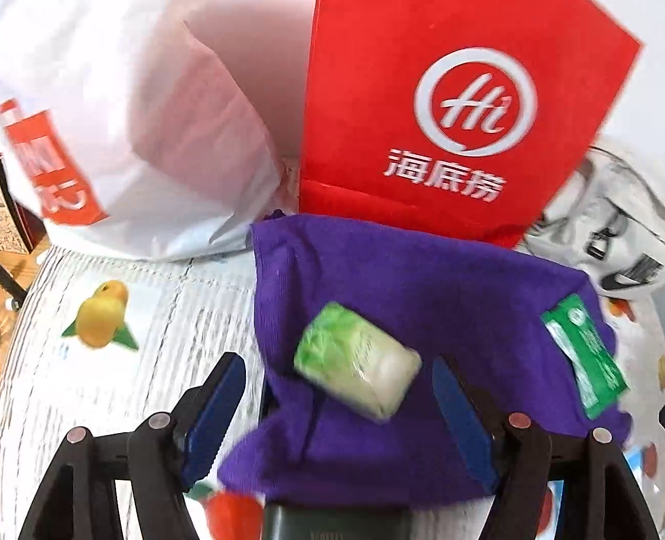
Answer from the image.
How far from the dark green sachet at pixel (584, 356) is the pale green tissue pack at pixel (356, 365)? About 24 cm.
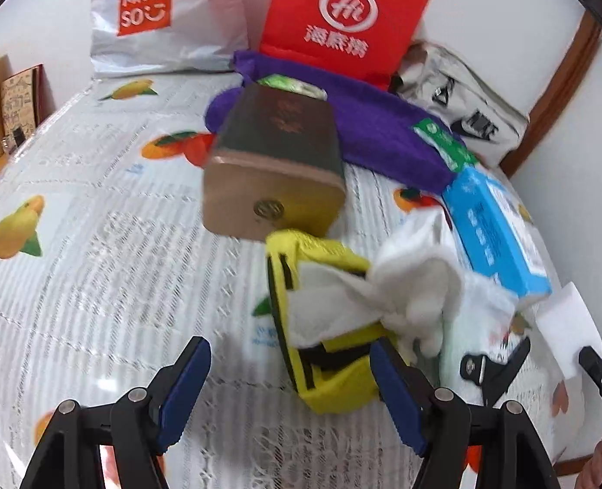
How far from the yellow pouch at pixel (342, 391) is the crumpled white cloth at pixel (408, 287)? About 6 cm.
